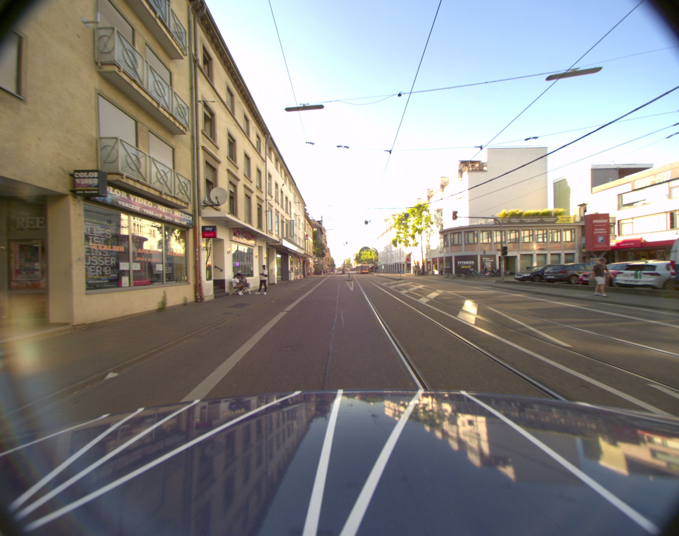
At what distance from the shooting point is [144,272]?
821cm

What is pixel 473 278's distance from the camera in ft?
59.6

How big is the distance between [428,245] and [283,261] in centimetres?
3517

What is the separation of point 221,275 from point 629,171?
1642 inches

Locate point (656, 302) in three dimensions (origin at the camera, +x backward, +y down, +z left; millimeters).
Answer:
(-7219, 953, -9563)

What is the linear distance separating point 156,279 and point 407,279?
16851 mm

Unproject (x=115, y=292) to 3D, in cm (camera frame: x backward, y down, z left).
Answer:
(-813, 75, 770)

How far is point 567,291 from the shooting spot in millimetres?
10229

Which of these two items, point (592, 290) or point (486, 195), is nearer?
point (592, 290)

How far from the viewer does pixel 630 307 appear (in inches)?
263

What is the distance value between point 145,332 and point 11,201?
13.2 ft

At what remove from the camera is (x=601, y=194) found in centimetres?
2912

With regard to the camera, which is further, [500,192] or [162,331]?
[500,192]

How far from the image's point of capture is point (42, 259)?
5475 mm

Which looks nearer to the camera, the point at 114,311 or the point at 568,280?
the point at 114,311

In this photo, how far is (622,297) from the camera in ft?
27.1

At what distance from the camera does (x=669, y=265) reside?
398 inches

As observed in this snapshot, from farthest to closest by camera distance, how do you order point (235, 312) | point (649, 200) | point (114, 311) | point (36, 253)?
point (649, 200), point (235, 312), point (114, 311), point (36, 253)

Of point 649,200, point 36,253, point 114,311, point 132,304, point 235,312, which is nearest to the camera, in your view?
point 36,253

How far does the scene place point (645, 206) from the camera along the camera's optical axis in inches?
1004

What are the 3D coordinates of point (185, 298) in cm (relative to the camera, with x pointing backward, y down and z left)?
(-966, 114, 629)

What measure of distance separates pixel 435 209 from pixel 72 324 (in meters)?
50.0

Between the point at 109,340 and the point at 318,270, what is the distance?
65149 mm
